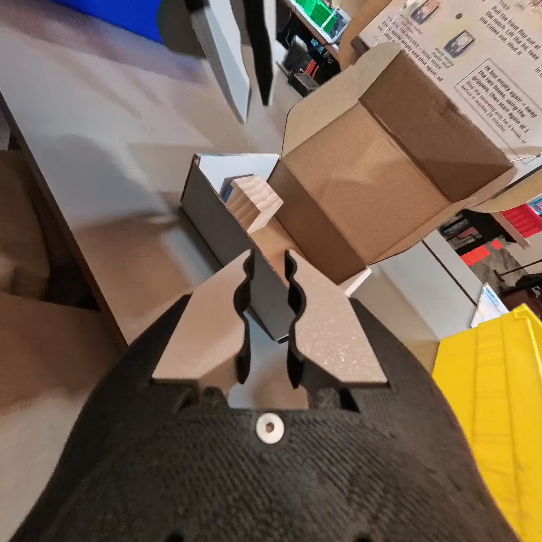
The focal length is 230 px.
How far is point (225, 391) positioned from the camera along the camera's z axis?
7.3 cm

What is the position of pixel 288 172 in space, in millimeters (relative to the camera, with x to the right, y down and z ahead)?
(19, -105, 242)

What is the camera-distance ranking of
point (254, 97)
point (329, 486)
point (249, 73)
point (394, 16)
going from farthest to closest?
point (249, 73), point (254, 97), point (394, 16), point (329, 486)

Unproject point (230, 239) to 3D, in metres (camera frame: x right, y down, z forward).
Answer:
(-0.032, -0.025, 0.179)

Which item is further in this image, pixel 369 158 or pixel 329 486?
pixel 369 158

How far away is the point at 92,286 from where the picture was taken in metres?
0.149

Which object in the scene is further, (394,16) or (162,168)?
(394,16)

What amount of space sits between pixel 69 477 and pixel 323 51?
2.611m

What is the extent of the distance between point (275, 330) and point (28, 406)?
180 mm

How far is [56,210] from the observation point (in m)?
0.159

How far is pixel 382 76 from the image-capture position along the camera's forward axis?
0.746 feet

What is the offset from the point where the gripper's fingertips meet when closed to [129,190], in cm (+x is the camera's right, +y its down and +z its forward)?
(-11.8, -5.2, 3.7)

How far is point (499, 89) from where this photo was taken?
0.267 metres

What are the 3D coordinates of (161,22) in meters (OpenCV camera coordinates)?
(-0.071, -0.161, 0.147)

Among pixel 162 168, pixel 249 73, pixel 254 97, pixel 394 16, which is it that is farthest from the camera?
pixel 249 73

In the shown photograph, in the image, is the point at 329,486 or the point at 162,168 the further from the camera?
the point at 162,168

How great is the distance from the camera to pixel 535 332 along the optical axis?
0.267 metres

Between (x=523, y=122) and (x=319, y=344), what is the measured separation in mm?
387

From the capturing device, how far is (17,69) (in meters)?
0.190

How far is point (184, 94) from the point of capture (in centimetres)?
30.5

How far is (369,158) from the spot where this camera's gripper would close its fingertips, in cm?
16.7

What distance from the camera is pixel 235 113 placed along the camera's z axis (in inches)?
6.76

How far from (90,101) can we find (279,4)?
2.412 metres

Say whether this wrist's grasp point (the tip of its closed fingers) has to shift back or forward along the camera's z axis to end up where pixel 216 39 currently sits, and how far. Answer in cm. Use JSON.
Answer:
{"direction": "back", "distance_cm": 2.1}

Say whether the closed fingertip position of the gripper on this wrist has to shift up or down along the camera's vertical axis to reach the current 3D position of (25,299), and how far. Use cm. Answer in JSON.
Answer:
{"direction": "down", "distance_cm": 3.8}

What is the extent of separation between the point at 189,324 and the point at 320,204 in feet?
0.637

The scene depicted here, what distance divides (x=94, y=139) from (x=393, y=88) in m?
0.284
